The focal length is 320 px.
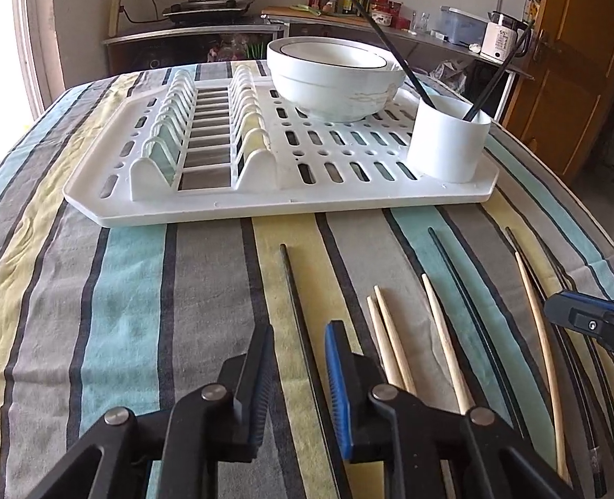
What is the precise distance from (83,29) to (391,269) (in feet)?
4.28

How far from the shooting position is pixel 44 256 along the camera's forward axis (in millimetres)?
172

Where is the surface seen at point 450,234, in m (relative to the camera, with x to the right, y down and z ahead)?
(0.111, -0.012, 0.232)

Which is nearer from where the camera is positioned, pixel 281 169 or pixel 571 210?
pixel 281 169

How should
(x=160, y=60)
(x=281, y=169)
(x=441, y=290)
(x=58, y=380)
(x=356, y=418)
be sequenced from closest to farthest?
(x=356, y=418), (x=58, y=380), (x=441, y=290), (x=281, y=169), (x=160, y=60)

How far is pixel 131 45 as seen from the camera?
40.50 inches

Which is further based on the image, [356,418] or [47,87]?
[47,87]

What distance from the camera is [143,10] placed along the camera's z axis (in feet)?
3.53

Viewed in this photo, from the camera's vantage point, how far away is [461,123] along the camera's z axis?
0.22 metres

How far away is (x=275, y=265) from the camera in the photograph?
19.2cm

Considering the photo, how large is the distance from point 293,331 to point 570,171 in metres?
2.27

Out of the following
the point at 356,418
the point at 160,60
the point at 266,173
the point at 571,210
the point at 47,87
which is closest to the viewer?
the point at 356,418

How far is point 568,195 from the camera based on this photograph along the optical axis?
0.32 m

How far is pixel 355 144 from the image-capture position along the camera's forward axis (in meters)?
0.30

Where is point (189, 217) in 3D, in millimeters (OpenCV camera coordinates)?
(-76, -20, 197)

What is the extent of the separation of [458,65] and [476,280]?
4.947 ft

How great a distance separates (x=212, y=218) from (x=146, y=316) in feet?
0.25

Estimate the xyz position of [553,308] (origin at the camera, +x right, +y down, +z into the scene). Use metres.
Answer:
(0.155, 0.037, 0.156)

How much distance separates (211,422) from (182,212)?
0.15 metres

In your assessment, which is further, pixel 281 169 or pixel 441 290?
pixel 281 169

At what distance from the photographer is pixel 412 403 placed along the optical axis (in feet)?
0.24

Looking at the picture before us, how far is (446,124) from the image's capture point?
22.9 cm

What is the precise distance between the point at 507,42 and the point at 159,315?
60.17 inches
